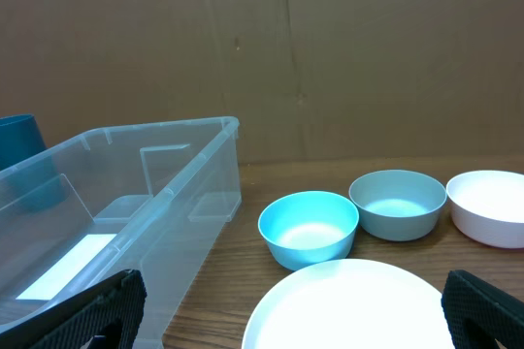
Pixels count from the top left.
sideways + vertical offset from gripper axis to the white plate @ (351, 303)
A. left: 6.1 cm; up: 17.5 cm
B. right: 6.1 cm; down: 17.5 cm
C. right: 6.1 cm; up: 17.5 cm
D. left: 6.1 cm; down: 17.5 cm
B
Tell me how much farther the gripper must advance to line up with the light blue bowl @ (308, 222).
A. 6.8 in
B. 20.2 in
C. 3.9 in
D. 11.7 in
D
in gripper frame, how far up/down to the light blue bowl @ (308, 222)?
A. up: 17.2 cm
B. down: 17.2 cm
B
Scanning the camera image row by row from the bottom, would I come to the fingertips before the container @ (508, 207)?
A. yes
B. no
A
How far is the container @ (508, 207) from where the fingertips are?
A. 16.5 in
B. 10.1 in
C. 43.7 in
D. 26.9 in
A
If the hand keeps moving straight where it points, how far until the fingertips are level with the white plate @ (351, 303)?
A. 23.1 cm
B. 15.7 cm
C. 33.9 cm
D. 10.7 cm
B
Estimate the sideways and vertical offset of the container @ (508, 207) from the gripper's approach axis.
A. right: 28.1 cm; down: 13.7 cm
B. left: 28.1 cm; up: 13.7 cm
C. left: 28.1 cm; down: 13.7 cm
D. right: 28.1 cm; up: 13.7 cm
A
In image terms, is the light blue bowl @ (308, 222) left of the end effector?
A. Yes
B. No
B
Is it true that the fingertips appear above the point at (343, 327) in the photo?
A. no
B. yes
B
